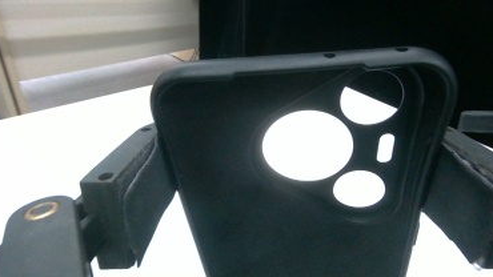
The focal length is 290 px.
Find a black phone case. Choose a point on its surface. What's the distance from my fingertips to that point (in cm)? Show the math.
Where the fingertips would meet: pixel (289, 136), depth ≈ 11.4 cm
Black phone case: pixel (275, 227), depth ≈ 9.0 cm
Ahead = object depth - fingertip depth = 9.0 - 11.4 = -2.4 cm
Right of the fingertips ≈ -0.6 cm
Down from the fingertips ≈ 2.7 cm
Total distance = sqrt(ahead^2 + right^2 + down^2) = sqrt((-2.4)^2 + (-0.6)^2 + 2.7^2) = 3.7 cm
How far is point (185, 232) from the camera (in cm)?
24.7
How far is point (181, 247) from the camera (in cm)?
23.5
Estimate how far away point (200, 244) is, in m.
0.093
